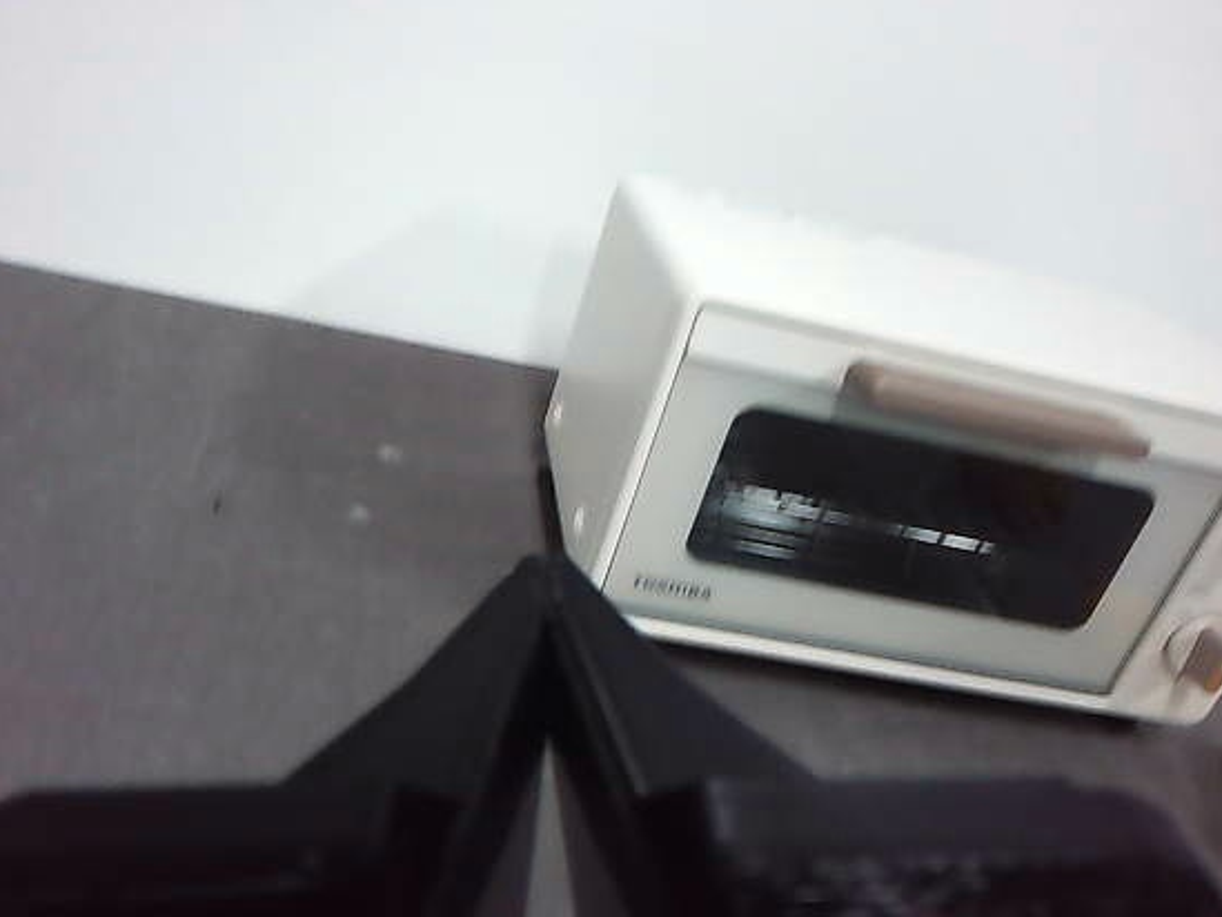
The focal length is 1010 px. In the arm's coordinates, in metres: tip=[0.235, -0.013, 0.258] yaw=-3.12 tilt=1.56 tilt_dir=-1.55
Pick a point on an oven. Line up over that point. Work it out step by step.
Oven: at (884, 495)
Where the gripper would land: below the image
Error right in the image ≈ 0.196 m
Error up in the image ≈ 0.330 m
Image right, in the arm's axes = (cos(yaw), sin(yaw)) = (cos(-3.12), sin(-3.12)) = (-1.000, -0.022)
Image up, in the arm's axes = (-sin(yaw), cos(yaw)) = (0.022, -1.000)
Move = error right · image right + error up · image up = 0.196 · (-1.000, -0.022) + 0.330 · (0.022, -1.000) = (-0.189, -0.334) m
Target = tip + move = (0.235, -0.013) + (-0.189, -0.334) = (0.046, -0.347) m
Length of the move = √((-0.189)² + (-0.334)²) = 0.384 m
Already lined up (within 0.02 m)? 0.384 ≥ 0.02, so no
